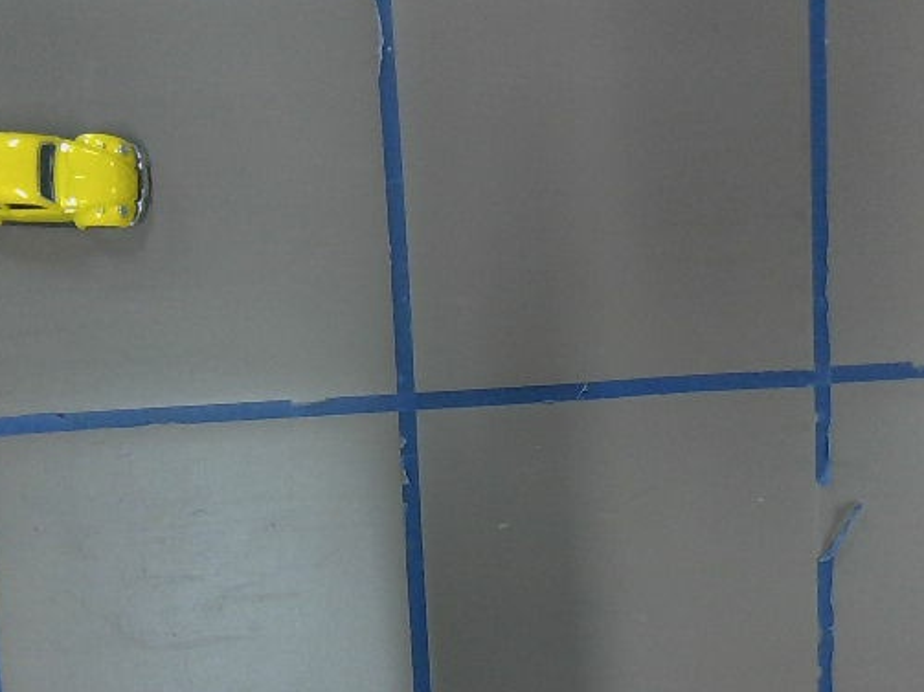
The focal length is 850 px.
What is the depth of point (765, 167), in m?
0.482
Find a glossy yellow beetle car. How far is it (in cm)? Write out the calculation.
Pixel: (87, 182)
Opposite edges: (32, 222), (35, 134)
Span in pixels = √((35 − 32)² + (222 − 134)²) = 88 px
Physical span ≈ 4.4 cm
Distance from the camera = focal length × physical span ÷ span in pixels = 850 × 4.4 ÷ 88 = 42.5 cm
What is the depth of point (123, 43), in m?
0.459
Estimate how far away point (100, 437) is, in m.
0.473
